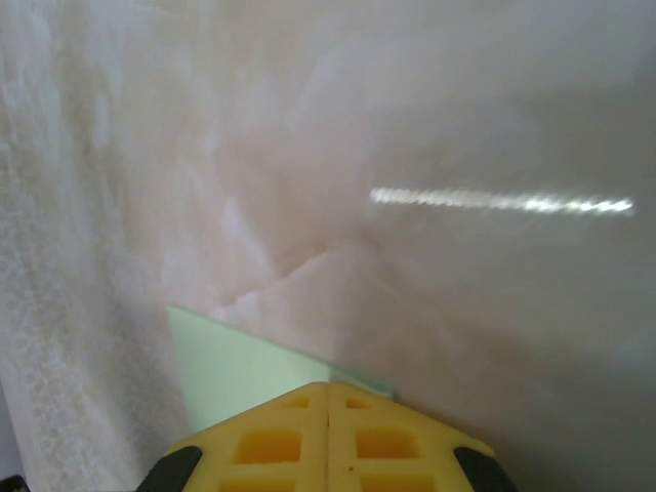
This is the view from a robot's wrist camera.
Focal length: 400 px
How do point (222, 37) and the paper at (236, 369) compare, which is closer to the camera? point (222, 37)
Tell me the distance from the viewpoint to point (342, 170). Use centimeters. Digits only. 7.8
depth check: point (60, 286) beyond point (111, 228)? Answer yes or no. yes
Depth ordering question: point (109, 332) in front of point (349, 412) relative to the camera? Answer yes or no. no
